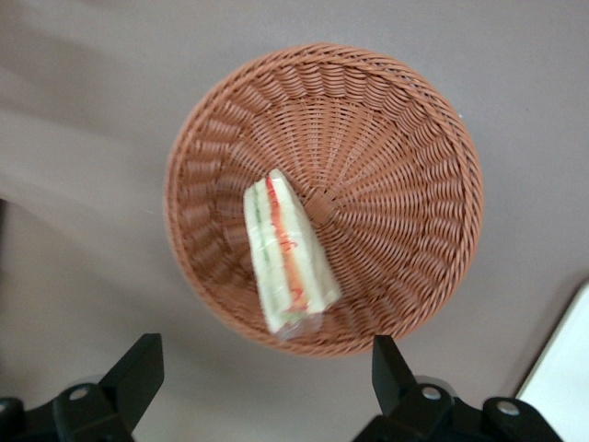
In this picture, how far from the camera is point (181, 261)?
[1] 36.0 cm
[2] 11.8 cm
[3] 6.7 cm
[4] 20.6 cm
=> 1
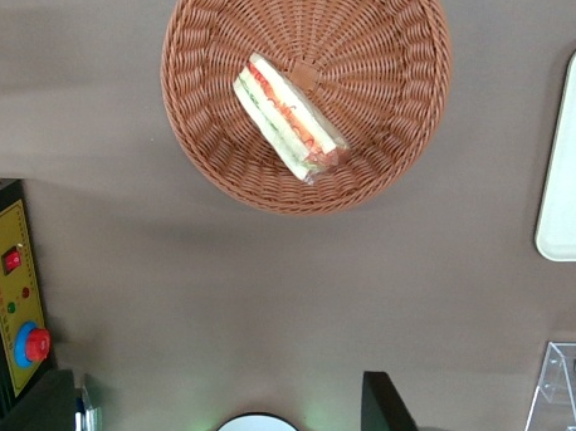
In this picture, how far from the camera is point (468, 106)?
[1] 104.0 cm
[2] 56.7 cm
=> 2
